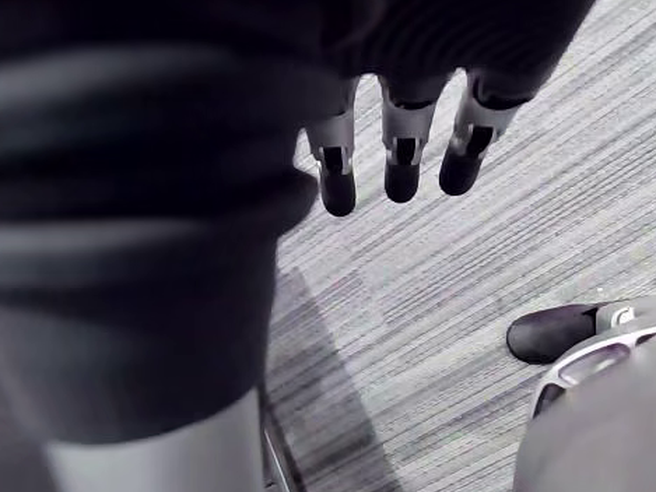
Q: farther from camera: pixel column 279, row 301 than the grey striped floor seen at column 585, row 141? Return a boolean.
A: true
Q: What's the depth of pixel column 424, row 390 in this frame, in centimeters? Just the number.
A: 58
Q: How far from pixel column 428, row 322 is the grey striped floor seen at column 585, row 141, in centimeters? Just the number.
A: 32
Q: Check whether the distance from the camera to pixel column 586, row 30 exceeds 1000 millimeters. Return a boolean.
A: false
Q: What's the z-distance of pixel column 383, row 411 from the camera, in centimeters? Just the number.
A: 60
